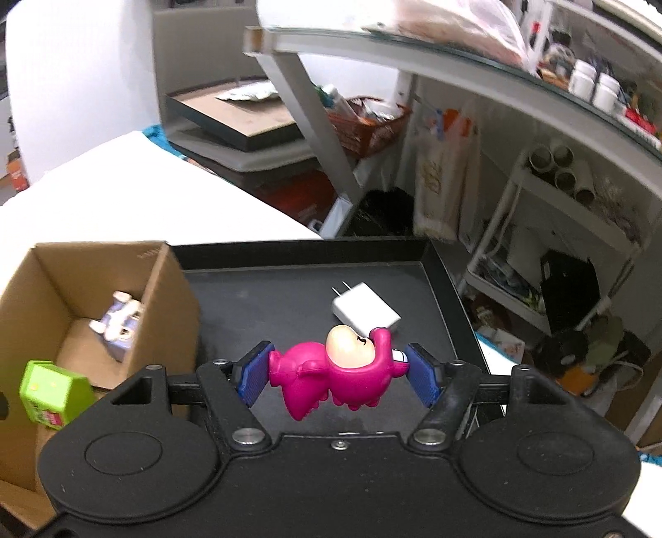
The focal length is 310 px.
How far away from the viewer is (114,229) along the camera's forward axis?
32.6 cm

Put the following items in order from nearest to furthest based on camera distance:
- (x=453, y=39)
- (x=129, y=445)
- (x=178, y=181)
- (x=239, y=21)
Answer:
(x=129, y=445) → (x=453, y=39) → (x=178, y=181) → (x=239, y=21)

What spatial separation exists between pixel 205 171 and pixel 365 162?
35.5 centimetres

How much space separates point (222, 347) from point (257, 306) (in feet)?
0.166

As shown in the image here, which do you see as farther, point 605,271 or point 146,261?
point 605,271

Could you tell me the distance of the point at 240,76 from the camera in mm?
787

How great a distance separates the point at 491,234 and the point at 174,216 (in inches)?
21.32

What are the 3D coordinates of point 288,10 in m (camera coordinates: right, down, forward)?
(-0.162, -0.810, 0.686)

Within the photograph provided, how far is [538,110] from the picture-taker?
0.179 metres

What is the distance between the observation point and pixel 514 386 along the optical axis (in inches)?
2.96

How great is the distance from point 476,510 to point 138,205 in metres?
0.473

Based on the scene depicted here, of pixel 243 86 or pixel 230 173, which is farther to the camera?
pixel 243 86

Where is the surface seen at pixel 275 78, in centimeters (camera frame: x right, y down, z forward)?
(-9.0, -27.0, 36.0)

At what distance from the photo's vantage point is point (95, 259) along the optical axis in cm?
17.8

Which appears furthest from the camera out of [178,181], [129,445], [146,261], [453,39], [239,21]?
[239,21]

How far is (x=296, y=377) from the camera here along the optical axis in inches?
4.62

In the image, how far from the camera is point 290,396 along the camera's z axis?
0.393ft

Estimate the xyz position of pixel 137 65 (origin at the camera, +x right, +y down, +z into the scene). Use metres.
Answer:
(-1.030, -1.051, 1.037)

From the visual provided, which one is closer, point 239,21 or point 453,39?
point 453,39

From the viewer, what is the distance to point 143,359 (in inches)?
5.28

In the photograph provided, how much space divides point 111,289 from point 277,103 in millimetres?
702

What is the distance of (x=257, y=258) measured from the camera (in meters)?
0.293

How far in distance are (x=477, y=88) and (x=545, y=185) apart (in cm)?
30.4
